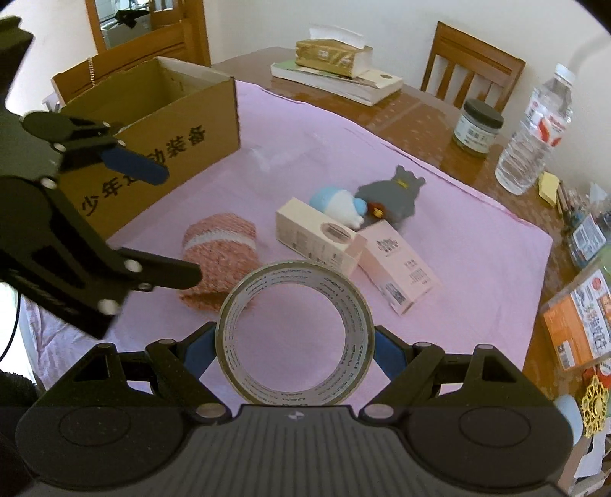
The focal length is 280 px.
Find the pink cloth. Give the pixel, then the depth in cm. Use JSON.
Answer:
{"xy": [477, 249], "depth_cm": 27.3}

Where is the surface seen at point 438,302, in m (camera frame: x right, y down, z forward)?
(0.133, 0.037, 0.240)

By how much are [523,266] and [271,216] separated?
12.00 inches

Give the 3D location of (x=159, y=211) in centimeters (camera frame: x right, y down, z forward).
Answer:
(-15.5, -5.8, 29.6)

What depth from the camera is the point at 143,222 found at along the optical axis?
288mm

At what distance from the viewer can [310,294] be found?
244 millimetres

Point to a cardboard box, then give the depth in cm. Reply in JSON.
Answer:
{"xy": [153, 126], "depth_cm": 23.6}

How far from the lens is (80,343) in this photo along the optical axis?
208mm

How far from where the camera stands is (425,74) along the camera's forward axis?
91.9 cm

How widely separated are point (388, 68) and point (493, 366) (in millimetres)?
1431

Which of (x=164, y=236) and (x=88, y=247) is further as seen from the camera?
(x=164, y=236)

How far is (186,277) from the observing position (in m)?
0.15

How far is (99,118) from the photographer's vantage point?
33.4 cm

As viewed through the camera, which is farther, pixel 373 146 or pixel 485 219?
pixel 373 146

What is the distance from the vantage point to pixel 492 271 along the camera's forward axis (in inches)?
10.17

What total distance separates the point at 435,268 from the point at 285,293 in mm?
150

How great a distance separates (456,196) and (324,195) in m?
0.19

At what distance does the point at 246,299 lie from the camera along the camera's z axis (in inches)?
5.44

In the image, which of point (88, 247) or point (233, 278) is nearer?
point (88, 247)
